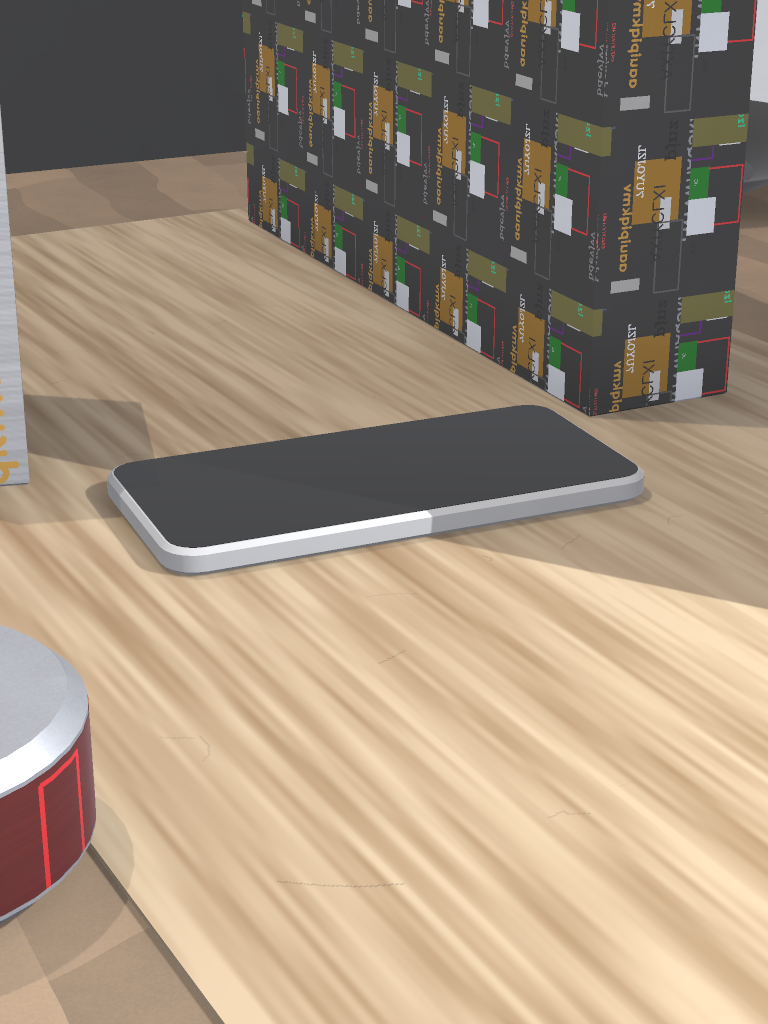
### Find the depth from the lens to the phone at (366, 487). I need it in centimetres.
The phone at (366, 487) sits about 53.8 cm away.

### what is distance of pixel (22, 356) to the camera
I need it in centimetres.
Close to 68.0 cm.

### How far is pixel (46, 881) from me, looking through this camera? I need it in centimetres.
Its depth is about 35.3 cm.

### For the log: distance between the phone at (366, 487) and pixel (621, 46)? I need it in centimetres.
My estimate is 16.5 cm.

